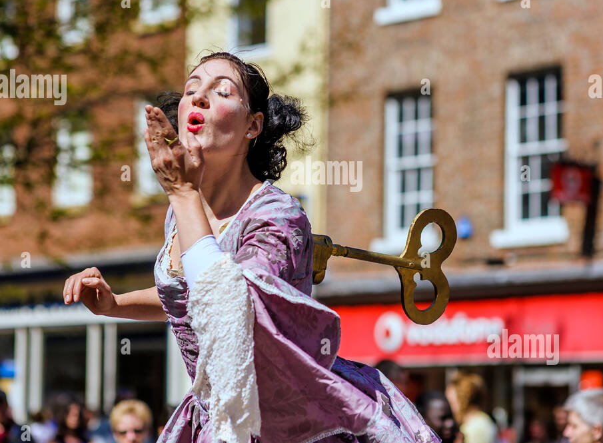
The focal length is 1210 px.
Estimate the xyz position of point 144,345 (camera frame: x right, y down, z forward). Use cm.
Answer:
(-264, 209, 2054)

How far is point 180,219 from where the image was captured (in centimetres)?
268

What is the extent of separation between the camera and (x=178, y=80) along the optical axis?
18203 mm

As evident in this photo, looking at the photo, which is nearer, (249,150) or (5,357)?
(249,150)

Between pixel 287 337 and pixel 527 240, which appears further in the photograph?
pixel 527 240

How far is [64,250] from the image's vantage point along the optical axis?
21.2 m

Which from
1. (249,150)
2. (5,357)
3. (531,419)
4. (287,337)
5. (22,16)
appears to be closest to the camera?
(287,337)

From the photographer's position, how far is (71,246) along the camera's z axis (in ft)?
67.6

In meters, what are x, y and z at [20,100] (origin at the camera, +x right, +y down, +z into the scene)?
(-2.87, -1.23, 12.43)

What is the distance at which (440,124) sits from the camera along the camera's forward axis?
16.9 m

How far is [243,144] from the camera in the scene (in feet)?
10.1

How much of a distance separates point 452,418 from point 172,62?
43.8 feet

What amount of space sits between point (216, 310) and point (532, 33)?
1421 cm

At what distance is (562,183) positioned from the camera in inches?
586

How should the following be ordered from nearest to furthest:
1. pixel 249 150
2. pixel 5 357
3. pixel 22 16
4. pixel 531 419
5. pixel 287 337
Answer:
pixel 287 337
pixel 249 150
pixel 22 16
pixel 531 419
pixel 5 357

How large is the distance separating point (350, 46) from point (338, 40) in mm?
836

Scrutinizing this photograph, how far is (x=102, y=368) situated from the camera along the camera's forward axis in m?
21.7

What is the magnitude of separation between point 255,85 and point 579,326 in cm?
1284

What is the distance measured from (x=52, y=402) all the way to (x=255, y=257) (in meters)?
8.47

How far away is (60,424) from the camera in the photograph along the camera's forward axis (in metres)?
10.0

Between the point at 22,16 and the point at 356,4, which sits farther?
the point at 356,4

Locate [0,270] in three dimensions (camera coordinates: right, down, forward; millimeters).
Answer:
(-5474, 883, 22194)

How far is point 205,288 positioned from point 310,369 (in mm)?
311
